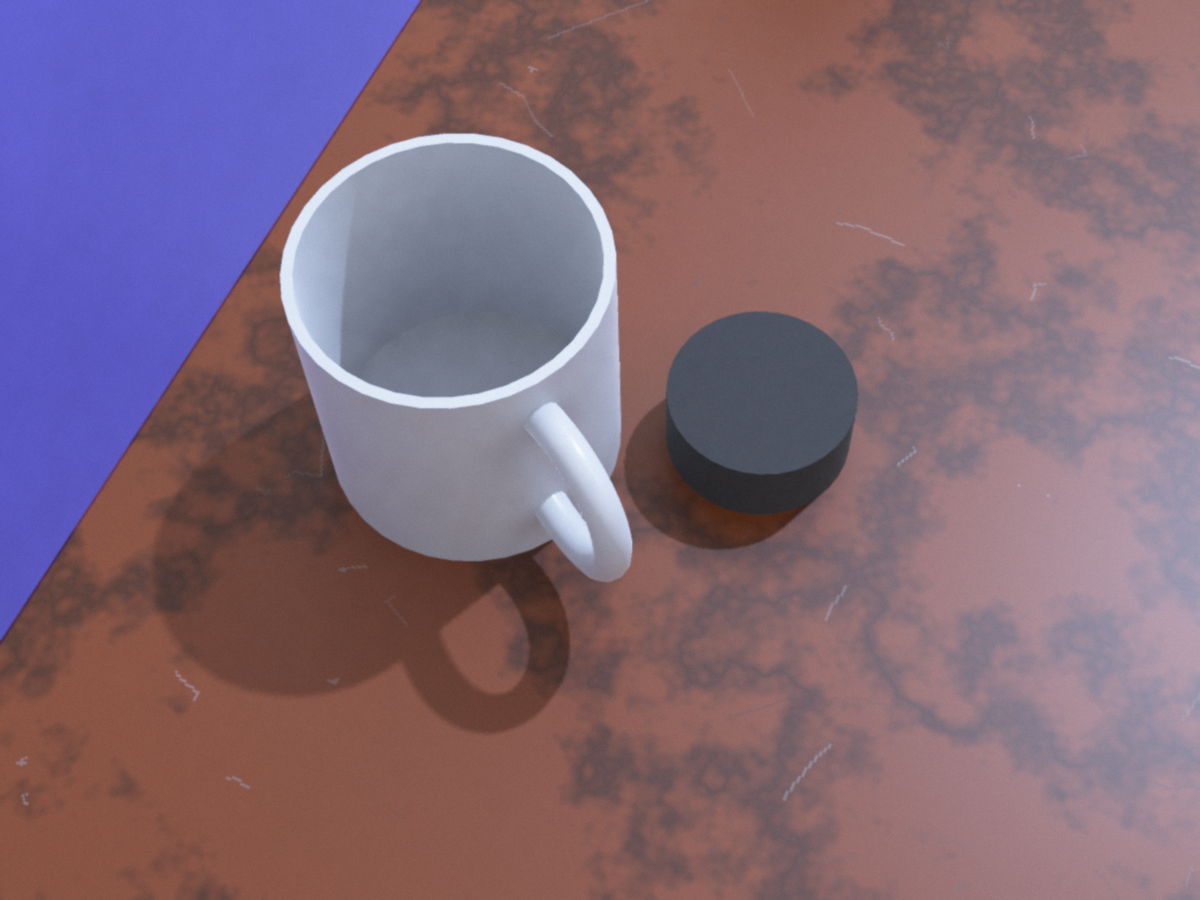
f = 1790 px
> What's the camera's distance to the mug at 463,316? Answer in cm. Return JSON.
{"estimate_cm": 53.9}
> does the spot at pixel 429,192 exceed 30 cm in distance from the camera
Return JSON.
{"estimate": true}
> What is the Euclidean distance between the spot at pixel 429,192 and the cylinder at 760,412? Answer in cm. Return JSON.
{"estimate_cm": 10.9}
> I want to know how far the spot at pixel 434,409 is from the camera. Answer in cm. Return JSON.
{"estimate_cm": 43.1}
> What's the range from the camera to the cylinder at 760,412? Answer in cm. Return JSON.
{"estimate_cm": 49.7}
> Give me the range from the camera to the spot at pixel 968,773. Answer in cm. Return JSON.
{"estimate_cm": 46.8}
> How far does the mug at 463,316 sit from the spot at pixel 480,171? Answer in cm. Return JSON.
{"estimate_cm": 6.8}
